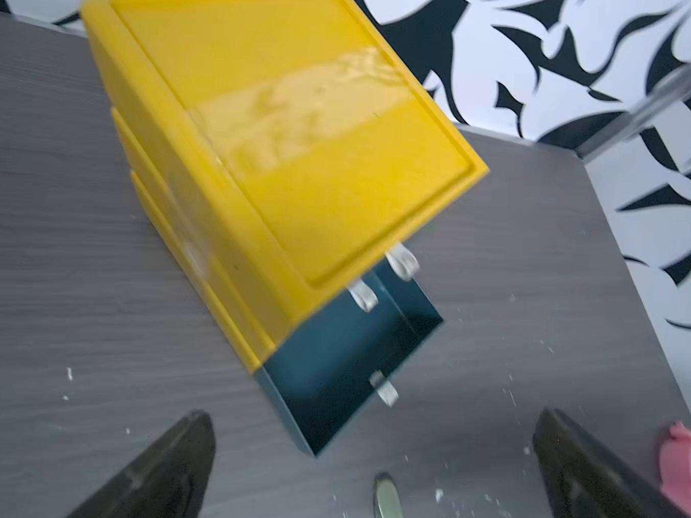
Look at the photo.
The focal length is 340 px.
3D dist the spot at pixel (526, 262) to the spot at pixel (206, 404): 503 mm.
3D dist the spot at pixel (128, 362) to the spot at pixel (657, 411): 746 mm.
3D dist the spot at pixel (127, 500) to the spot at pixel (675, 188): 896 mm.
